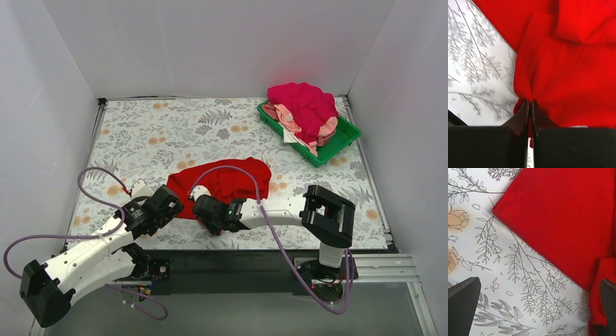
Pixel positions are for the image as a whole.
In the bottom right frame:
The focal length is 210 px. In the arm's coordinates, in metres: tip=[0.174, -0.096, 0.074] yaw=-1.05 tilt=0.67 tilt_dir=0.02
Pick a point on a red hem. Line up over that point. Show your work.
Red hem: at (527, 180)
Where the gripper would land: (517, 259)
Offset right in the image ≈ 0.009 m
Offset up in the image ≈ 0.073 m
Image right, in the arm's axes = (cos(yaw), sin(yaw)) = (cos(-1.05), sin(-1.05)) = (0.498, -0.867)
Image up, in the arm's axes = (-sin(yaw), cos(yaw)) = (0.867, 0.498)
Move = offset right × image right + offset up × image up = 0.009 × (0.498, -0.867) + 0.073 × (0.867, 0.498) = (0.068, 0.029) m
Goal = tip + move = (0.174, -0.096) + (0.068, 0.029) = (0.242, -0.067) m
Distance to move = √(0.068² + 0.029²) = 0.074 m
Lined up before moving (within 0.02 m)? 0.074 ≥ 0.02, so no
